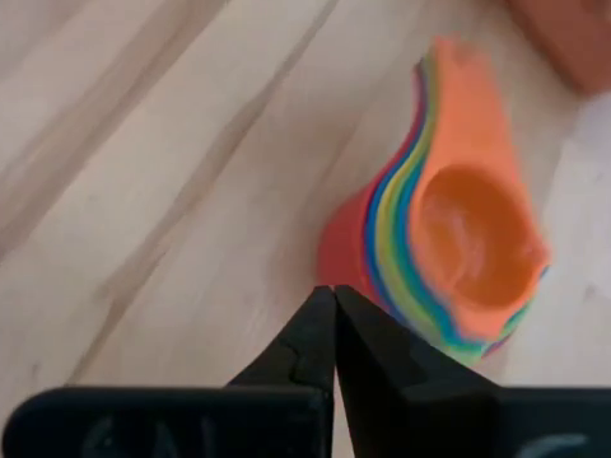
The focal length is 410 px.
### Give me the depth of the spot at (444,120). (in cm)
16.5

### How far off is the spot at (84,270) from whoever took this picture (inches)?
6.3

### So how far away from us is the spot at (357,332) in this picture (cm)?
7.9

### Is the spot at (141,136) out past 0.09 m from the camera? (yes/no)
yes

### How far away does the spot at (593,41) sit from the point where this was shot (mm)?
291

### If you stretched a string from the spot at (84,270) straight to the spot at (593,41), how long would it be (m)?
0.348

